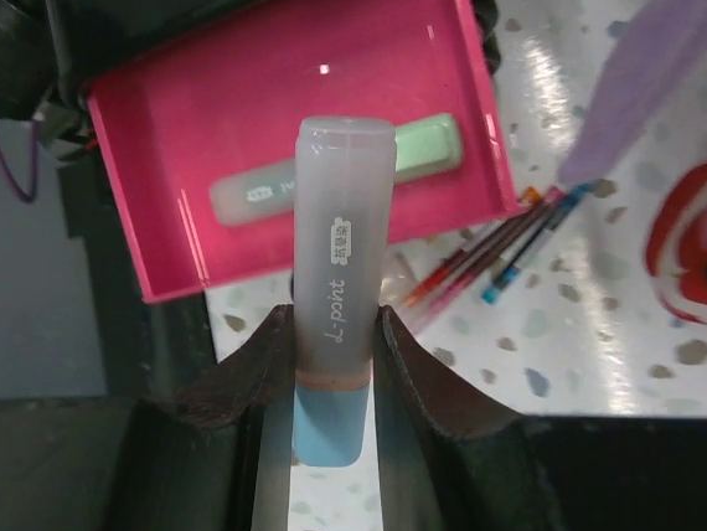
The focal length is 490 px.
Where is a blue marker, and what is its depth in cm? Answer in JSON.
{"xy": [336, 236], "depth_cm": 11.6}
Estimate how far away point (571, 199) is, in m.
0.300
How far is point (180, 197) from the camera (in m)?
0.250
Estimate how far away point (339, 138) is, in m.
0.105
